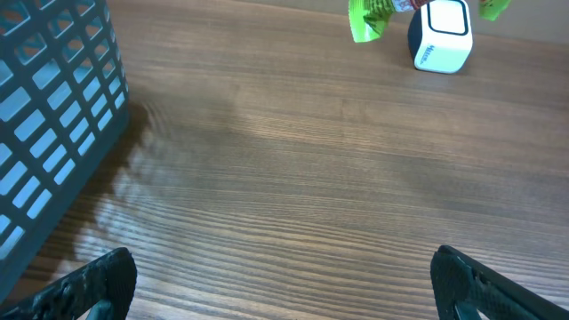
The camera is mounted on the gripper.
how far sideways is the grey basket at (64, 87) from the tool tip
Left by 190 millimeters.
How much more must the gripper move forward for its fingers to be level with the grey basket at (64, 87)?
177 millimeters.
